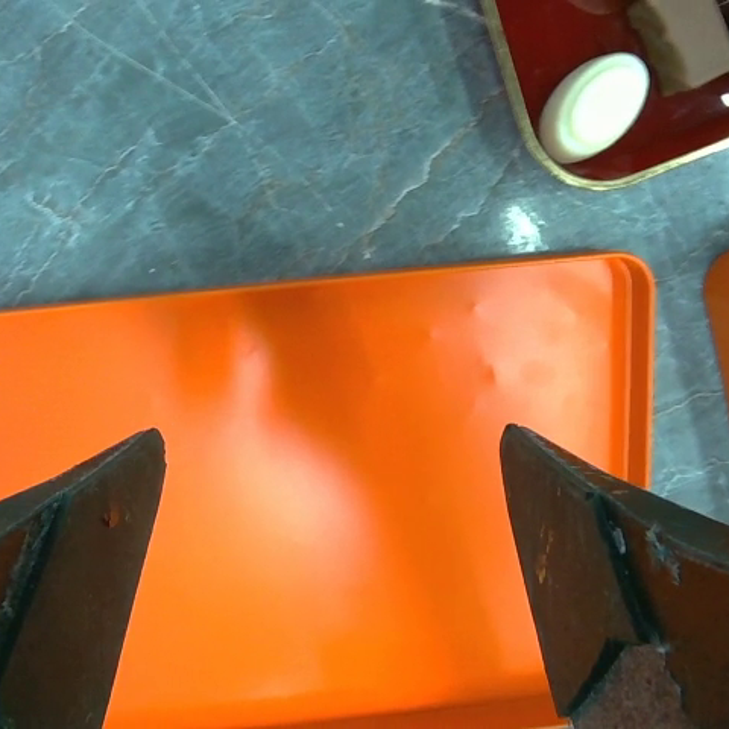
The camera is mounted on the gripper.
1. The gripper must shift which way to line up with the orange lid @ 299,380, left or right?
Left
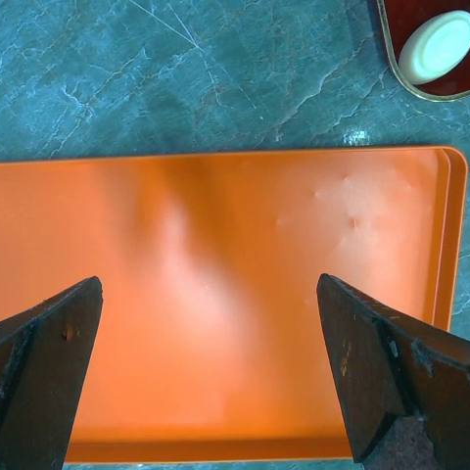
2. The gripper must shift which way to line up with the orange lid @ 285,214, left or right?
Right
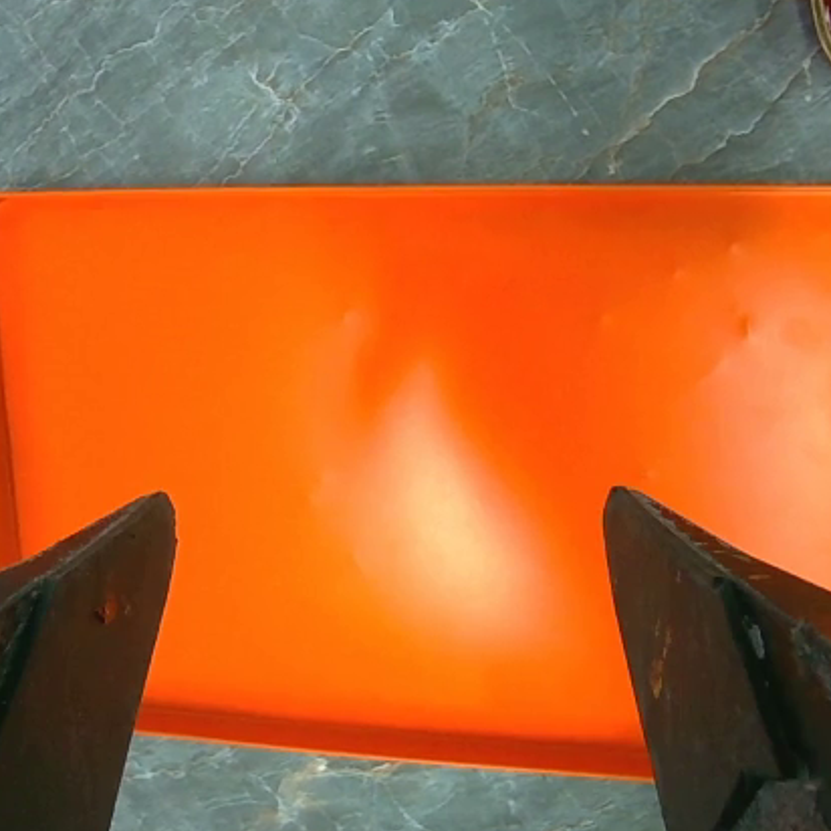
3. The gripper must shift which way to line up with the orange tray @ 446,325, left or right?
Right
